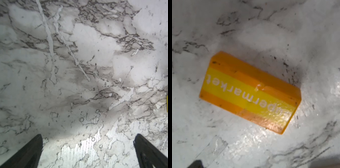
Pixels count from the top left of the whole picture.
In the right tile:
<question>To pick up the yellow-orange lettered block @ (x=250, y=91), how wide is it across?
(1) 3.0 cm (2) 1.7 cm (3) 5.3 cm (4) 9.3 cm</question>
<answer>1</answer>
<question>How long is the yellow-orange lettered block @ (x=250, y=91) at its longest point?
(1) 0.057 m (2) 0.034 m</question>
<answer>1</answer>
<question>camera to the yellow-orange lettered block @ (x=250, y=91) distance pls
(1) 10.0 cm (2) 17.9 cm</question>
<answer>1</answer>
